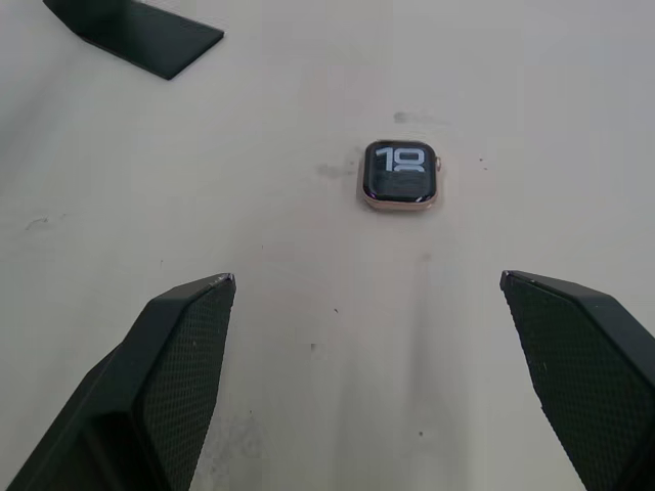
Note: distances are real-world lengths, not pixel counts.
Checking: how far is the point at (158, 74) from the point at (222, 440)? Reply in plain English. Taking depth into account, the point at (158, 74) and the point at (222, 440) are 21.5 cm apart.
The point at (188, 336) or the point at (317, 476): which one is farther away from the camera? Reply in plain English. Given the point at (188, 336) and the point at (317, 476), the farther one from the lens is the point at (317, 476).
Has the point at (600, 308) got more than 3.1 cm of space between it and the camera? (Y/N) Y.
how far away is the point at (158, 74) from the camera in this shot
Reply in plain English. The z-distance from the camera to the point at (158, 74) is 24.7 cm.
